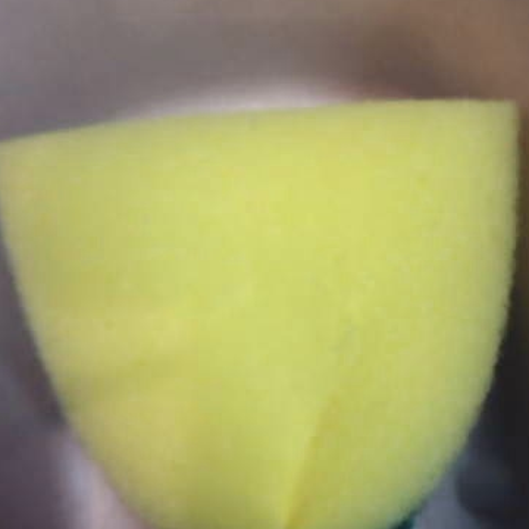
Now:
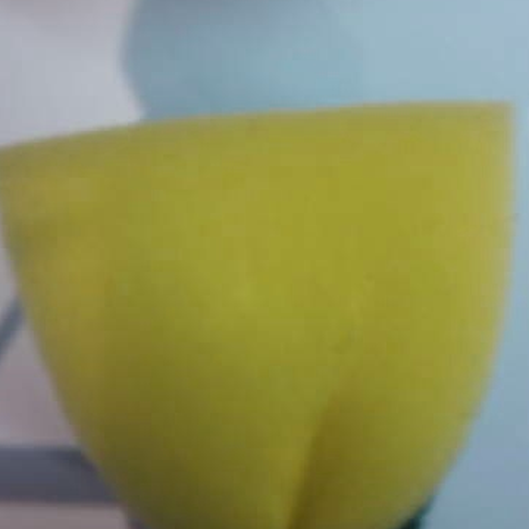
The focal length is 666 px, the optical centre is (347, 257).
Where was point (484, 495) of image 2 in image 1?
out of view
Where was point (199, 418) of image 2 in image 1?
moved
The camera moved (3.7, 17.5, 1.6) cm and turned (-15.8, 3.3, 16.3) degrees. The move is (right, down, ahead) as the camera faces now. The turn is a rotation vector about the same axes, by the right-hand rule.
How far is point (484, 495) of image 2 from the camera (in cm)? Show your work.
In image 1: out of view, so can't triangulate
Depth ≈ 14.9 cm
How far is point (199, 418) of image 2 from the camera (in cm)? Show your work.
In image 1: it moved, so can't triangulate
Depth ≈ 8.0 cm
